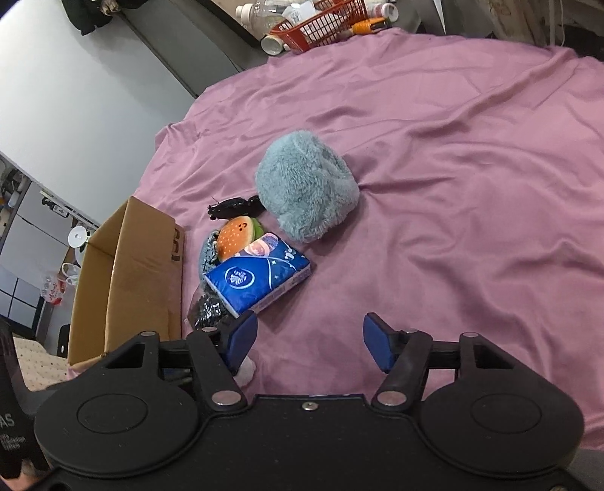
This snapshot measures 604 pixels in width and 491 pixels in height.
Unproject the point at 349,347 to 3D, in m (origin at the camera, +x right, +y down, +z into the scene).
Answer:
(0.028, 0.070, 0.188)

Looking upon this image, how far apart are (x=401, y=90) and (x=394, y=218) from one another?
177mm

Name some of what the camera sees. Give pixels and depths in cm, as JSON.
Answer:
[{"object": "tissue pack", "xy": [258, 281], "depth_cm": 20.5}, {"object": "box", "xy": [128, 275], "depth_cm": 25.0}, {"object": "grey plush", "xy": [305, 188], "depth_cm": 19.4}]

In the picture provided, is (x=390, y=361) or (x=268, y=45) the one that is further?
(x=268, y=45)

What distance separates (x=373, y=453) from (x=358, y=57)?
1.496ft

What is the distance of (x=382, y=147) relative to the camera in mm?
230

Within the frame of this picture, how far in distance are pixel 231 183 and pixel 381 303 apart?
0.250 metres

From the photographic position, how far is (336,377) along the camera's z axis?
7.20 inches

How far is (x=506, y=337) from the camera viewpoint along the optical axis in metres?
0.140

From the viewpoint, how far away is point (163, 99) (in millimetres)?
1270

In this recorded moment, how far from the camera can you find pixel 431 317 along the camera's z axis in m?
0.171

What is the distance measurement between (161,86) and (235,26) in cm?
98.3

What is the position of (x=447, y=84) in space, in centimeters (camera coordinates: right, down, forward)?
(15.7, -18.6, 25.2)

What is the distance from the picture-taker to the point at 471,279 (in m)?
0.165

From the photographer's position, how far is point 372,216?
0.220m

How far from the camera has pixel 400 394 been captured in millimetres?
57

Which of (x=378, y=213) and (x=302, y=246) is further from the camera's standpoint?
(x=302, y=246)

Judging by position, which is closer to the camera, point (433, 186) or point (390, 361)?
point (390, 361)
